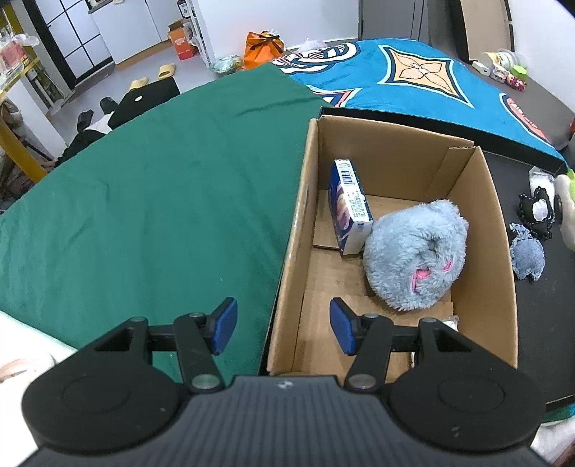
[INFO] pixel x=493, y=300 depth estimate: 13.6 cm
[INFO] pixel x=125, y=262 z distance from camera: 28.2 cm
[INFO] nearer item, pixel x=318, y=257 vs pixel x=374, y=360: Pixel x=374, y=360
